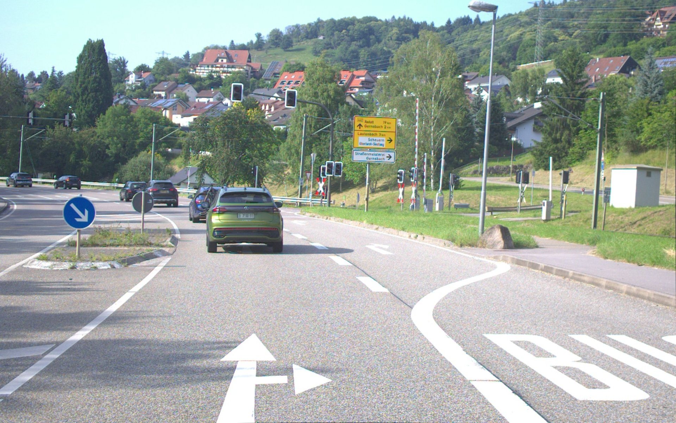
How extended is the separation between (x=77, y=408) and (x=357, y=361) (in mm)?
3070

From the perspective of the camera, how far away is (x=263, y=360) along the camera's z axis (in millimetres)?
10945

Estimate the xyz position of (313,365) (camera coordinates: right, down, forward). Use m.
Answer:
(-0.19, 1.39, 10.64)

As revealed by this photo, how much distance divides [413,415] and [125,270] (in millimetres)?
14414

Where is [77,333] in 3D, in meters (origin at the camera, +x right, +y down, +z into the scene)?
(-2.75, 1.34, 12.85)

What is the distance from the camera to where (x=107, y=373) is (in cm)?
1021

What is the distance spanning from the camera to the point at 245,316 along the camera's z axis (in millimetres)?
14703

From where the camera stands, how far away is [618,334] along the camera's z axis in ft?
43.9

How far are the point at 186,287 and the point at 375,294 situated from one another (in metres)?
3.02

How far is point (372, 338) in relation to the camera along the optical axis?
12608 mm

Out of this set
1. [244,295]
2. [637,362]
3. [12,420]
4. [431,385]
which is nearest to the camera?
[12,420]

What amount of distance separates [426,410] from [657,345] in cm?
476

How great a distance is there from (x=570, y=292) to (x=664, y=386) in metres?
9.11

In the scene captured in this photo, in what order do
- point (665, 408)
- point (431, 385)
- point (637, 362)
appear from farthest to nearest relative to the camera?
point (637, 362) > point (431, 385) > point (665, 408)

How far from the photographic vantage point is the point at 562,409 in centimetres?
873

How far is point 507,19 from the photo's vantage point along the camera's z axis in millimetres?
33086

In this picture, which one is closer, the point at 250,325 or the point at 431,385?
the point at 431,385

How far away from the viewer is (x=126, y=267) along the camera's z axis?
22126 millimetres

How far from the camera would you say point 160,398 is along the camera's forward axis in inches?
355

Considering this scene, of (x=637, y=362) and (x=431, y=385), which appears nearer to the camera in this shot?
(x=431, y=385)

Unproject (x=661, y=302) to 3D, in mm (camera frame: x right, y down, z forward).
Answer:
(4462, 1293, 16521)

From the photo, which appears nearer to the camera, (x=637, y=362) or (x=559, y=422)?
(x=559, y=422)

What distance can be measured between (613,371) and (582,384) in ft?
2.76
